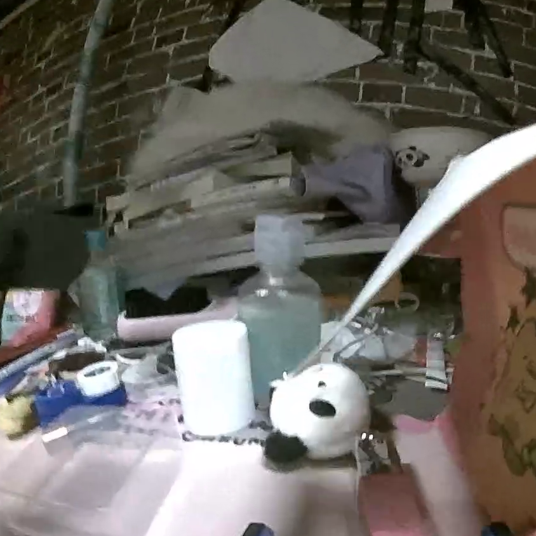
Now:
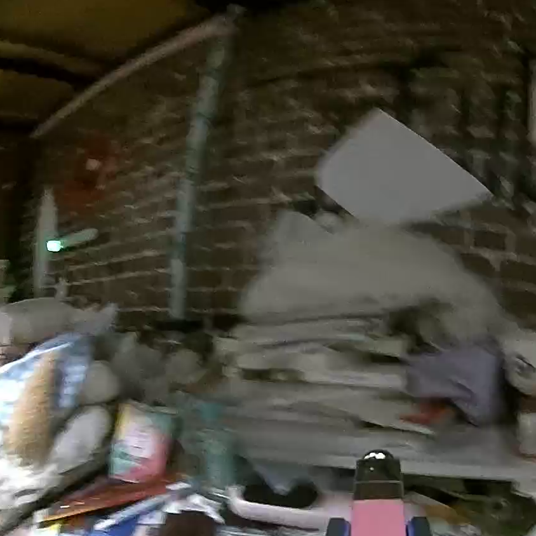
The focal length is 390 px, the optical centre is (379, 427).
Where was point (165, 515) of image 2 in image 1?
[51, 361]
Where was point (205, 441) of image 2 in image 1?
[90, 276]
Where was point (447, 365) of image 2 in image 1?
[337, 169]
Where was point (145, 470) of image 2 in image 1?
[33, 328]
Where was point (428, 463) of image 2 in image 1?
[321, 242]
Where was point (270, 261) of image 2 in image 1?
[158, 128]
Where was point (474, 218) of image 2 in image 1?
[365, 76]
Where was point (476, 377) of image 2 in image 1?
[367, 175]
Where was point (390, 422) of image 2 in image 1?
hidden
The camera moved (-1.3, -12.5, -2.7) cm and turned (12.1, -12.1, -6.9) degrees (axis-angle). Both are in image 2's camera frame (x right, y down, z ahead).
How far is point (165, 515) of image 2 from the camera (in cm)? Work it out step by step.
In image 1: (51, 361)
Lens distortion: too large to triangulate
Depth ≈ 36.1 cm
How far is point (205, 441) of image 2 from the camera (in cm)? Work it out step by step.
In image 1: (90, 276)
Lens distortion: too large to triangulate
Depth ≈ 39.7 cm
